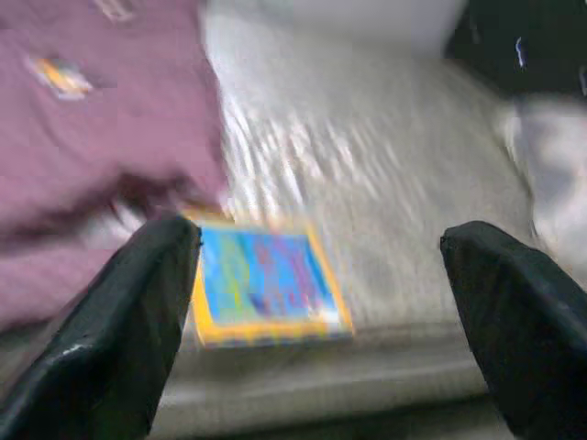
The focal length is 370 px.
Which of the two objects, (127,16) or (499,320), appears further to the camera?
(127,16)

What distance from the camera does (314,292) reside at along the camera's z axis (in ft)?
1.489

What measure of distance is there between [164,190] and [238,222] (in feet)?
0.328

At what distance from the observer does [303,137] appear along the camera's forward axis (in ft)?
2.564

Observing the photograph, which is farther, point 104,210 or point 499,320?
point 104,210

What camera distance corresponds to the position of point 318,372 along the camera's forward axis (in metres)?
0.456

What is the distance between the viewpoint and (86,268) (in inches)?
13.69

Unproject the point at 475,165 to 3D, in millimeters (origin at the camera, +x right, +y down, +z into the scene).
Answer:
(442, -128, 905)

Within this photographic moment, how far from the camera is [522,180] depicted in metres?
0.914

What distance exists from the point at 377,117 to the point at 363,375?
2.231 feet

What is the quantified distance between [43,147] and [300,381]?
458mm

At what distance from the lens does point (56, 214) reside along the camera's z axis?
0.369m

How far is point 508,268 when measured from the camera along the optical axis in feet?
0.242

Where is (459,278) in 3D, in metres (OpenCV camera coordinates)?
(0.043, 0.015, 0.096)

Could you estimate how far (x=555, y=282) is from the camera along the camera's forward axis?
0.219ft

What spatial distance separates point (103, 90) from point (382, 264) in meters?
0.566

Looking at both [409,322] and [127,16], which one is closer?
[409,322]
